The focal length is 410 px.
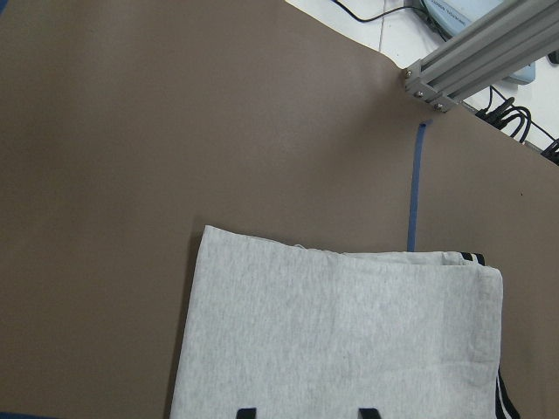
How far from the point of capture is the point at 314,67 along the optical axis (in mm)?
412

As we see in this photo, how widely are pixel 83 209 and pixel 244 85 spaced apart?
0.176m

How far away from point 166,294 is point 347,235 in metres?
0.176

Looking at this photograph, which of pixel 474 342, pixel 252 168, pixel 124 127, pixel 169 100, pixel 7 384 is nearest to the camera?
pixel 7 384

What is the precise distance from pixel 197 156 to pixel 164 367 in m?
0.161

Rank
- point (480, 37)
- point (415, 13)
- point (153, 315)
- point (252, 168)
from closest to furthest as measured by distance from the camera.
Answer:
point (153, 315), point (252, 168), point (480, 37), point (415, 13)

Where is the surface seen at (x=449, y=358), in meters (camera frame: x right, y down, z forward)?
(0.170, 0.147, 0.406)

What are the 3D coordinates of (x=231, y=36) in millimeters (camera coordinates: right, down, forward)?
(-44, -162, 373)

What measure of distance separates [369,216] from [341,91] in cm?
13.3

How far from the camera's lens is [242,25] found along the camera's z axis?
0.381 metres

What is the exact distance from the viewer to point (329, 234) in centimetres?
37.5

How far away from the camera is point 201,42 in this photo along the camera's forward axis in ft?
1.168

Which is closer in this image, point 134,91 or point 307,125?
point 134,91

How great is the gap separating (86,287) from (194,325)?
78mm

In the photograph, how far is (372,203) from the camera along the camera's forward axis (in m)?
0.408

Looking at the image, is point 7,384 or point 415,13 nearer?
point 7,384

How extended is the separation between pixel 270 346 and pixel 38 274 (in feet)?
0.564

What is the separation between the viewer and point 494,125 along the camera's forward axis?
633 mm

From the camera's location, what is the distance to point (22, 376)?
24.2cm

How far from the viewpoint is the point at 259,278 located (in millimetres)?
329

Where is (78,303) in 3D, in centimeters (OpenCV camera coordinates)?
(-13.2, 6.0, 26.5)

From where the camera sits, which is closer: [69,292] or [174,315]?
[69,292]

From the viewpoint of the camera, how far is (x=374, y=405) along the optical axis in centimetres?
34.9
